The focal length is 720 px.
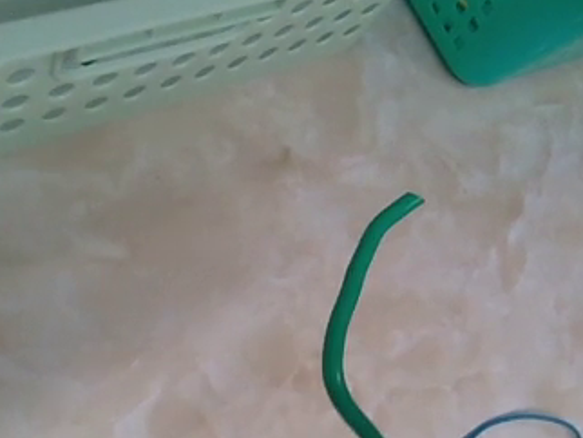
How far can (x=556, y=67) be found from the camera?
39.3 centimetres

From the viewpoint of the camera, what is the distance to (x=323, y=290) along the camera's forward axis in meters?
0.277

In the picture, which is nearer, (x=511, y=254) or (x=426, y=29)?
(x=511, y=254)

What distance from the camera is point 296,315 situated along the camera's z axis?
0.878 feet

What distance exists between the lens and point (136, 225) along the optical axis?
257 millimetres

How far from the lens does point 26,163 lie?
24.9 cm

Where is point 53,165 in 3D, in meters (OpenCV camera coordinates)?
(-0.085, -0.019, 0.253)

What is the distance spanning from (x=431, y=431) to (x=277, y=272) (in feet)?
0.280

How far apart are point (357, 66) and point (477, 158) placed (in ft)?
0.232

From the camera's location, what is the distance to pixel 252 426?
0.243 m

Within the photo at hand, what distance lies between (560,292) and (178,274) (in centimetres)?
17.9

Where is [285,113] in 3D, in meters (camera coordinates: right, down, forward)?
(-0.003, -0.044, 0.305)

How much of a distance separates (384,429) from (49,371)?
4.84 inches

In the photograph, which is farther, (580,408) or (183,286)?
(580,408)

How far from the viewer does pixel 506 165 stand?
347 millimetres

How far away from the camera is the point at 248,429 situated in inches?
9.53

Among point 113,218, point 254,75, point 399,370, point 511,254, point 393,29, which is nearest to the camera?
point 113,218
